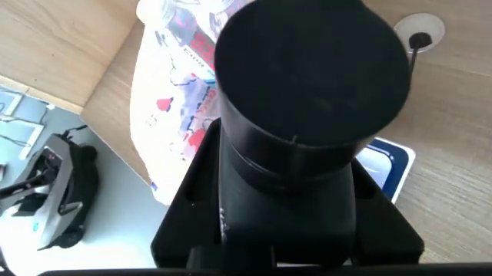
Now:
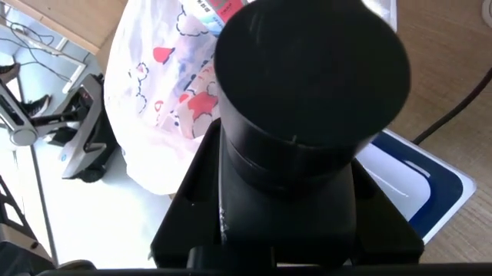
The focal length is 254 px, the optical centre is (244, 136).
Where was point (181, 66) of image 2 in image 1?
[180, 111]
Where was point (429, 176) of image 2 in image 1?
[389, 154]
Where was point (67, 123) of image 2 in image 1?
[35, 189]
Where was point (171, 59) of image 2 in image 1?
[172, 107]
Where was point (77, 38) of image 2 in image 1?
[63, 102]
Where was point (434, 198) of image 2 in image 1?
[394, 168]
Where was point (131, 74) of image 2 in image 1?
[145, 125]
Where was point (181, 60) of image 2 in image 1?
[180, 106]
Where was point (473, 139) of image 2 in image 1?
[409, 126]
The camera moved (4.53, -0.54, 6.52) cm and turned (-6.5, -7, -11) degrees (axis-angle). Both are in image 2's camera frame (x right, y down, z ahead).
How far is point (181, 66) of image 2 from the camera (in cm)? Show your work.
Same point in image 1: (180, 111)
Lens distortion: small
Without the rotation = (180, 111) rotated by (6.5, 7, 11) degrees = (220, 74)
Disparity in x = 220 - 181 = 39 px
Pixels from centre = 220 - 244 = -24 px
Depth = (focal length * move right - pixels from centre * move ahead) / disparity = (254 * 4.53 - (-24) * 6.52) / 39 = (1150.62 - (-156.48)) / 39 = 1307.1 / 39 = 33.5 cm
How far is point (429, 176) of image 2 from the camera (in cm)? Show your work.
Same point in image 1: (389, 154)
Lens distortion: small
Without the rotation = (389, 154) rotated by (6.5, 7, 11) degrees = (428, 158)
Disparity in y = 158 - 176 = -18 px
Pixels from centre = 158 - 136 = 22 px
Depth = (focal length * move down - pixels from centre * move ahead) / disparity = (254 * (-0.54) - 22 * 6.52) / (-18) = (-137.16 - 143.44) / (-18) = -280.6 / (-18) = 15.6 cm
